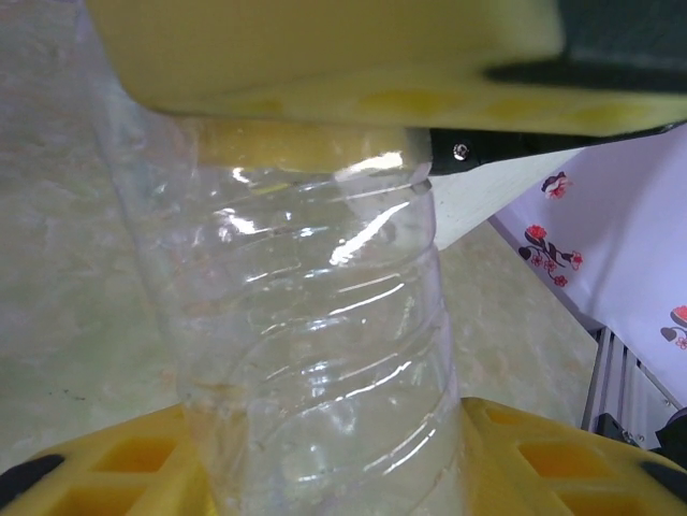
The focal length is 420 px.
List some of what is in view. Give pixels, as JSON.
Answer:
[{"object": "clear bottle", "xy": [323, 356]}]

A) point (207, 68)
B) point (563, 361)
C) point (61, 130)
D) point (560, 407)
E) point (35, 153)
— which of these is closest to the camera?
point (207, 68)

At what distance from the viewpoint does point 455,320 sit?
48.0cm

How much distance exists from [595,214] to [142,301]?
0.660 meters

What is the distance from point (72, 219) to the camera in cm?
29.9

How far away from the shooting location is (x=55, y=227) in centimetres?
28.9

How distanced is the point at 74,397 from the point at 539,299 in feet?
1.947

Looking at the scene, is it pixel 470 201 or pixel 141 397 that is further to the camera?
pixel 470 201

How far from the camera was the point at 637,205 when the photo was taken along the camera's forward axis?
24.66 inches

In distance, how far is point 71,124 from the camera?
345mm

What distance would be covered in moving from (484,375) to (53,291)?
39.9 centimetres

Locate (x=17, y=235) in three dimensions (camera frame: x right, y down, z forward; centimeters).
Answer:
(-21.2, -1.4, 27.2)

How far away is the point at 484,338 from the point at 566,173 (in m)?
0.340

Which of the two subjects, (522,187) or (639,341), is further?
(639,341)

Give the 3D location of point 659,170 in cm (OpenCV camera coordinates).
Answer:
(45.2, -12.5, 59.8)

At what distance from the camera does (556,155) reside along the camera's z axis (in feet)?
1.365

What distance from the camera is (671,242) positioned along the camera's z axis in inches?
24.37

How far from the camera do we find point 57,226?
29.0 cm
